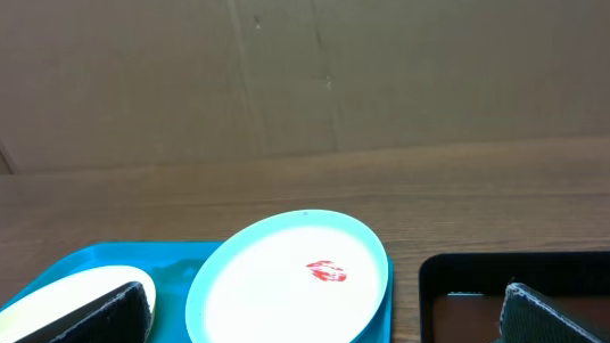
Estimate the distance that separates the surface at <261, 26> and the surface at <18, 10>. Measure in mm. Format: JSON
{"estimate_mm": 492}

Estimate the distance that separates the surface at <322, 304> and the surface at <401, 34>. Measure in mm. Format: JSON
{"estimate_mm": 412}

Estimate the distance that separates the surface at <546, 244> and the surface at <89, 272>. Measure in mm. Format: JSON
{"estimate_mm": 486}

Is it the surface at <401, 34> or the surface at <322, 304> that's farther from the camera? Format: JSON
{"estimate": "surface at <401, 34>"}

Is the surface at <546, 244> out past 200 millimetres from the camera? Format: JSON
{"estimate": true}

What's the distance from my viewpoint to the surface at <18, 10>? Measure in mm. Format: JSON
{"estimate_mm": 720}

Tell me how far into the scene the surface at <261, 26> sits, measured from the camera. Measure in mm. Format: JSON
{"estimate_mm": 602}

